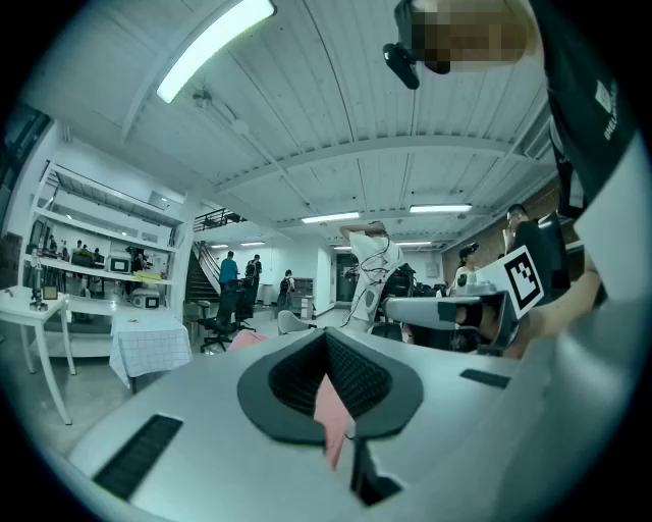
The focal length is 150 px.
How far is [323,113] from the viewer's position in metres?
1.344

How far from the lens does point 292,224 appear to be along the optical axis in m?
4.252

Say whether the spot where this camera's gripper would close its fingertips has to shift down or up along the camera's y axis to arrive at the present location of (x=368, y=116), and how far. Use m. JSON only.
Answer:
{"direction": "up", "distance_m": 1.642}

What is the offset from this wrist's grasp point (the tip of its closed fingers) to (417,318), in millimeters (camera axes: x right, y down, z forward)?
(84, 8, 24)

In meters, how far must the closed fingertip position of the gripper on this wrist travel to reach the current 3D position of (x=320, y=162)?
2.194

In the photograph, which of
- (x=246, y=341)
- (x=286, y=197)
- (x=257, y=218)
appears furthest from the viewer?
(x=257, y=218)

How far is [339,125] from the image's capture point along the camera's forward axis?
59.23 inches

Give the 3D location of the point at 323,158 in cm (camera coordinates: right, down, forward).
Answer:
(-1.6, -127.2, 179.3)

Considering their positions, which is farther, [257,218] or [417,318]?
[257,218]

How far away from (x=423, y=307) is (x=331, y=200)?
3.362m

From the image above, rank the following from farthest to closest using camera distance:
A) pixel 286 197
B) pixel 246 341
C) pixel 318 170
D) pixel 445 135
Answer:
pixel 286 197 → pixel 318 170 → pixel 445 135 → pixel 246 341

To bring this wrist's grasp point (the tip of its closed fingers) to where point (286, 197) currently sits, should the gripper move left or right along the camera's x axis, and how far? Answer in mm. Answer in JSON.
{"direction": "left", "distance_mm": 812}

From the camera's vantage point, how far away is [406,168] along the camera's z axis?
6.963ft

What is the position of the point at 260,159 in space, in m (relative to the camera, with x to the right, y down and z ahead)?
(-0.967, -1.465, 1.993)

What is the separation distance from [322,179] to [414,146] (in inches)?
61.96

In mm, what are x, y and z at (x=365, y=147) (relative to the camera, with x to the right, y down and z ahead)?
(501, -1354, 1635)

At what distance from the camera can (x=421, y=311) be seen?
136 millimetres

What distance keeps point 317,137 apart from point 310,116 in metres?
0.304

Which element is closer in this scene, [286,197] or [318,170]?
[318,170]

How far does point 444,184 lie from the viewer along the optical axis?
7.601ft

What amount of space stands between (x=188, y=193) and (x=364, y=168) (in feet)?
9.834

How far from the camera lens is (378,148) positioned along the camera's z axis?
1583 mm

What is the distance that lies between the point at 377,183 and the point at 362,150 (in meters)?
1.065

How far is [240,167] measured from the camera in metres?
2.131

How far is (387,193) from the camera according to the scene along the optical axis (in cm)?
287.0

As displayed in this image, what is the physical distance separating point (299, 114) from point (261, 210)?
2734mm
